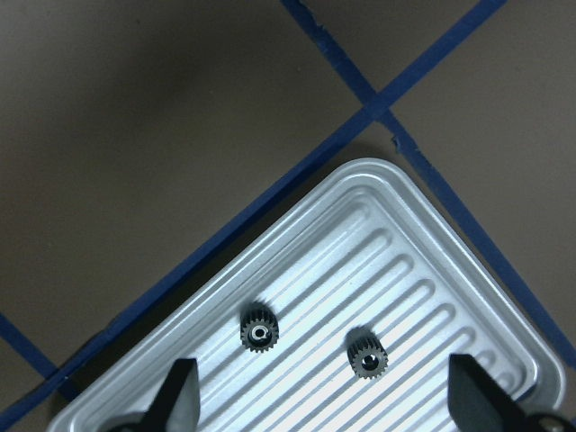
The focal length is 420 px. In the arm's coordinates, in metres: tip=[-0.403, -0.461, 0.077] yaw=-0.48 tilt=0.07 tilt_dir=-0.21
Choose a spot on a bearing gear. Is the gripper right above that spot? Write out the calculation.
Bearing gear: pixel (258, 323)
Where the gripper would land: (300, 301)
Error right in the image ≈ -0.025 m
Error up in the image ≈ -0.008 m
Image right, in the arm's axes = (cos(yaw), sin(yaw)) = (cos(-0.48), sin(-0.48)) = (0.887, -0.462)
Image up, in the arm's axes = (-sin(yaw), cos(yaw)) = (0.462, 0.887)
Move = error right × image right + error up × image up = -0.025 × (0.887, -0.462) + (-0.008) × (0.462, 0.887) = (-0.026, 0.004) m
Goal = tip + move = (-0.403, -0.461) + (-0.026, 0.004) = (-0.429, -0.457) m
Length of the move = √((-0.026)² + 0.004²) = 0.026 m
Lined up (within 0.02 m)? 0.026 ≥ 0.02, so no
